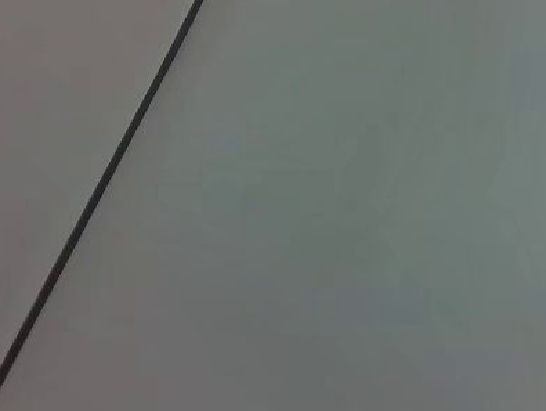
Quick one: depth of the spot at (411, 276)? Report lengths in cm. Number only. 42.7
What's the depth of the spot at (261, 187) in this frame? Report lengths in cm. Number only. 42.4
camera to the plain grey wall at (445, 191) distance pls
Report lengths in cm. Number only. 44.6
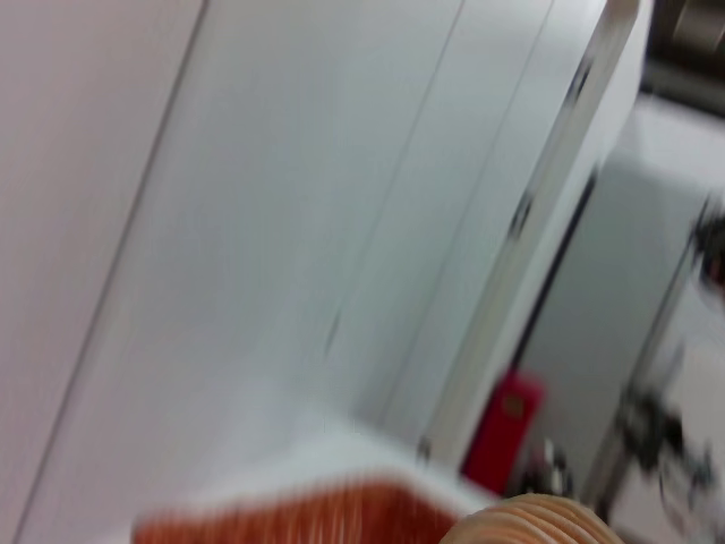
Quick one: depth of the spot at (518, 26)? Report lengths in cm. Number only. 82.6
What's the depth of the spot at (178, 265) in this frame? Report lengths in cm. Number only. 42.9
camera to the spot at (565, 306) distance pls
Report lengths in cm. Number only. 219.1
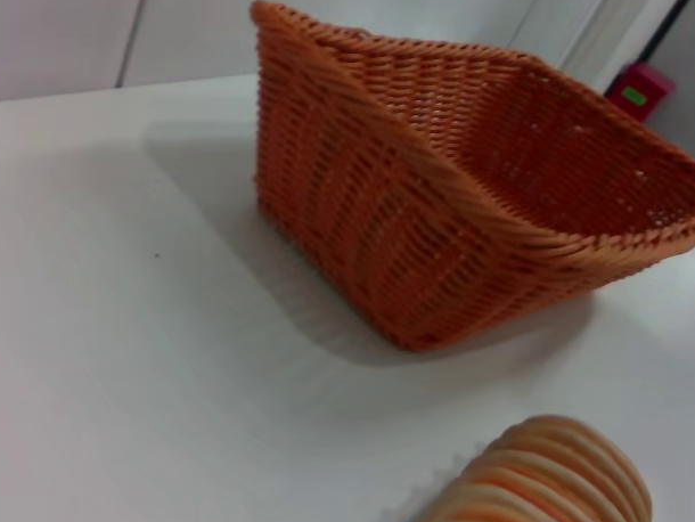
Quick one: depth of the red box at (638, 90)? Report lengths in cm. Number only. 250.7
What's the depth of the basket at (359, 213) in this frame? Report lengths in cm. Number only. 30.1
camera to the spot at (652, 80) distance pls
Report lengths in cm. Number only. 244.0
